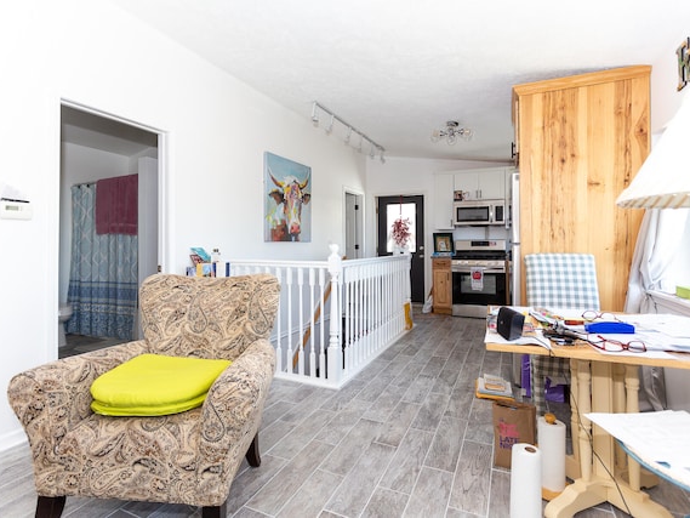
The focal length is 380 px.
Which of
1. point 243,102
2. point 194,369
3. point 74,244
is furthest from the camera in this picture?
point 74,244

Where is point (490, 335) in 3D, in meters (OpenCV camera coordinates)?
(0.59, 0.31, 1.56)

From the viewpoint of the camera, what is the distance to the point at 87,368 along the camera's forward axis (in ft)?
4.85

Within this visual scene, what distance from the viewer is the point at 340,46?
2883 millimetres

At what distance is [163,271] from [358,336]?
1.75 meters

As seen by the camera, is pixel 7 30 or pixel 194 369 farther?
pixel 7 30

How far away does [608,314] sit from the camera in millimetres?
1938

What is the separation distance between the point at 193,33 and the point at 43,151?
1.37 metres

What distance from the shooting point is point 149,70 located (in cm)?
274

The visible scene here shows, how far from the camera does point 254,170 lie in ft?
12.7

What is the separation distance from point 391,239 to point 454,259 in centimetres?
141

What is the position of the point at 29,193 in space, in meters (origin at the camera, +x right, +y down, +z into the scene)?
(-1.79, -0.37, 2.08)

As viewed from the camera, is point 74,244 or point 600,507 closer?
point 600,507

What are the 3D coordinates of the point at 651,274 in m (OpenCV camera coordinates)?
(2.07, 0.11, 2.63)

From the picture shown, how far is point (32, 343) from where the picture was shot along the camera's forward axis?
2.11m

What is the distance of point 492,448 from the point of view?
6.78 ft

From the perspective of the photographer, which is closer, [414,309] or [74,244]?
[74,244]

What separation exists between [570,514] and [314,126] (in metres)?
4.58

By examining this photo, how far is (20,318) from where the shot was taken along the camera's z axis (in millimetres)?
2055

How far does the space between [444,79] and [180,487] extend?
3.49 m

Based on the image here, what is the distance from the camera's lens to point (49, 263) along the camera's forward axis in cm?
217

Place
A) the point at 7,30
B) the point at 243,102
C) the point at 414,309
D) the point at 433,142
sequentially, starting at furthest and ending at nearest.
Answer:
the point at 414,309, the point at 433,142, the point at 243,102, the point at 7,30

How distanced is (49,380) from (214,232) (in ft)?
7.08
